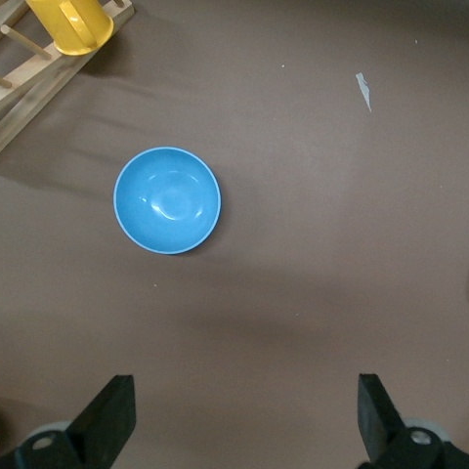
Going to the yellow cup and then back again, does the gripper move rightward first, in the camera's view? No
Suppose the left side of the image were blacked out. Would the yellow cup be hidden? Yes
